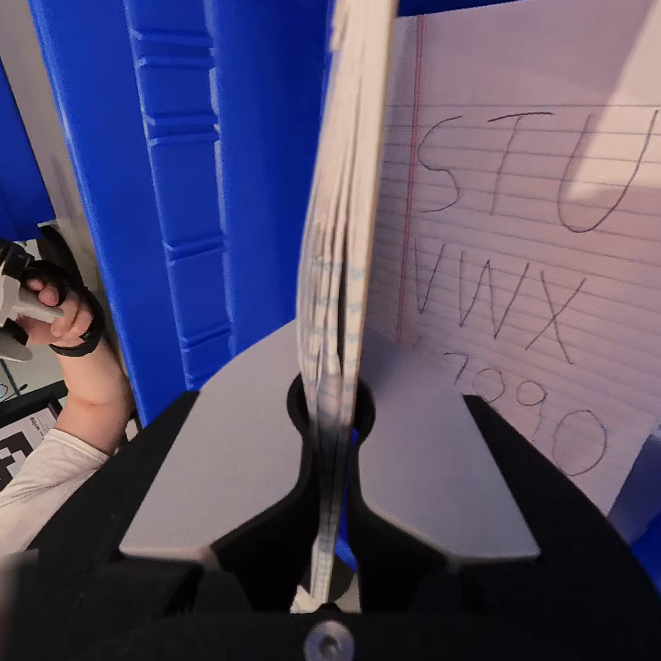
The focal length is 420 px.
Input: The point at (168,384) is further than the point at (186,125) by how much? Round it.
Output: 2 inches
Input: The point at (235,273) — depth? Round it.
Output: 8 inches
Input: What's the camera depth reading for the point at (488,515)? Round it.
Output: 3 inches
Input: How much distance separates the camera from the point at (268,252)? Round it.
Output: 8 inches
